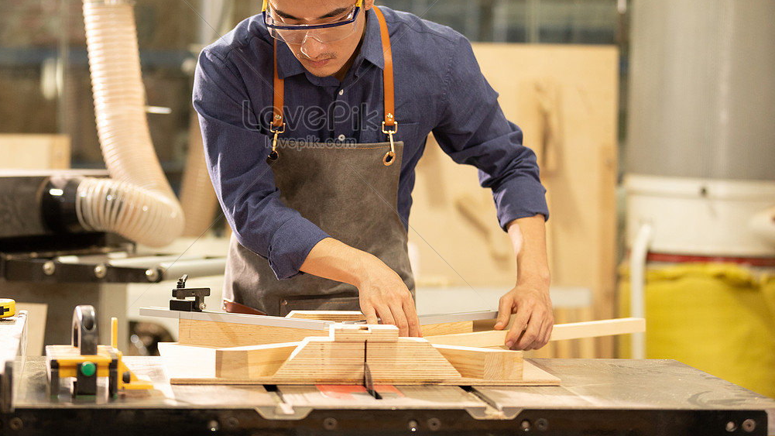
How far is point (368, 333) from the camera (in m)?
2.81
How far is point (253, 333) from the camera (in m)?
2.94
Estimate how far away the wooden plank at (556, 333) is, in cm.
305.4
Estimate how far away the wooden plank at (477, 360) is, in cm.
285.0
